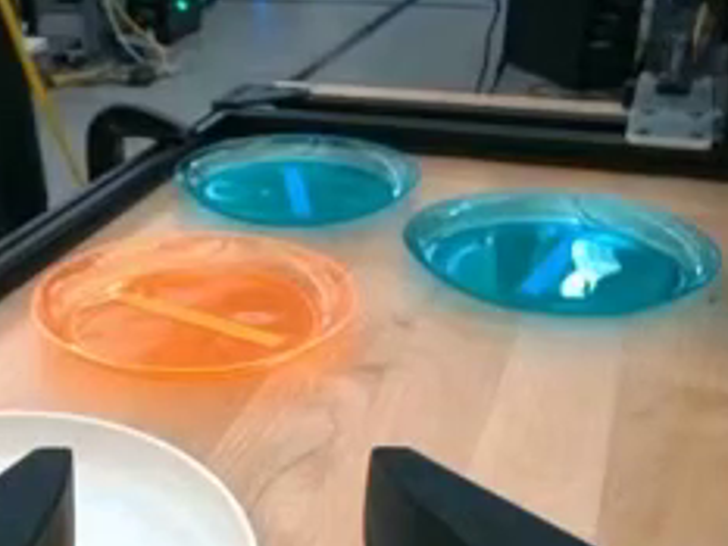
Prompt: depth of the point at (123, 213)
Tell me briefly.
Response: The distance between the lens and the point at (123, 213) is 635 mm.

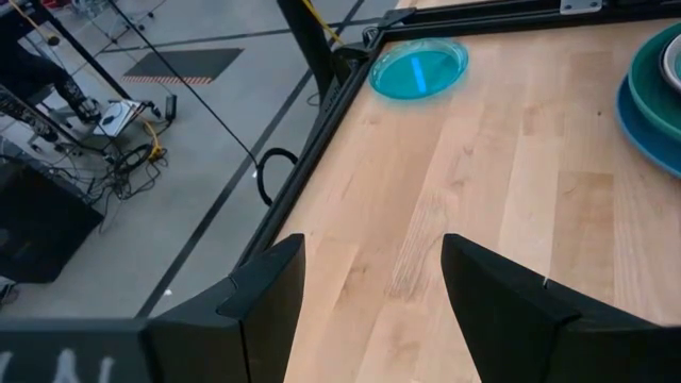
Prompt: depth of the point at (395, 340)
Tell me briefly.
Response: The distance between the lens and the point at (395, 340) is 319 mm.

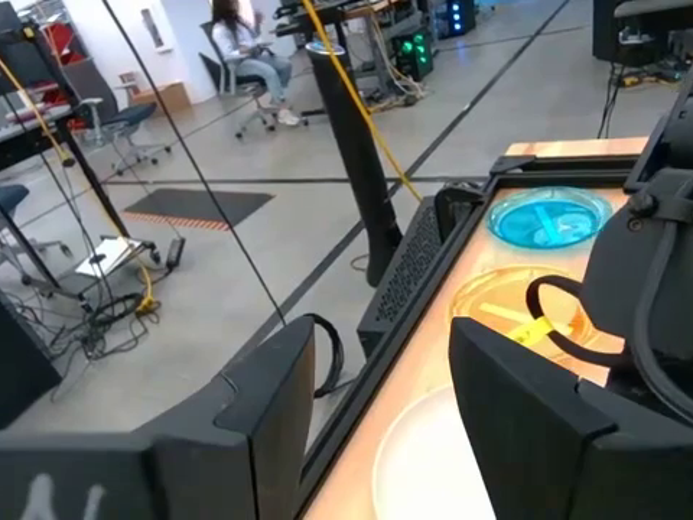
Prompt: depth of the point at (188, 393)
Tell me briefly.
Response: The distance between the lens and the point at (188, 393) is 1852 mm.

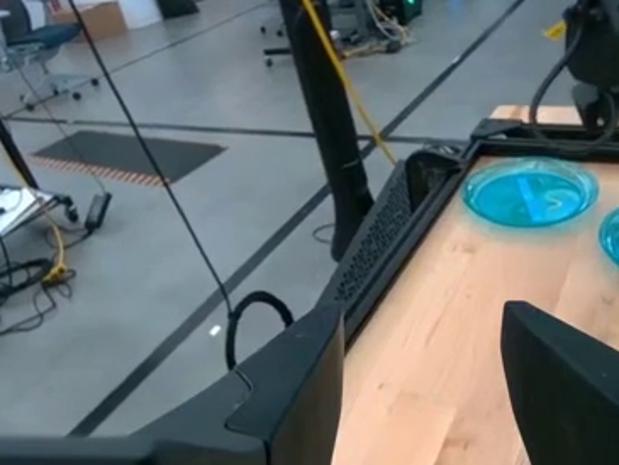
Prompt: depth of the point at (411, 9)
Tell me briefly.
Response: The distance between the lens and the point at (411, 9) is 5008 mm.

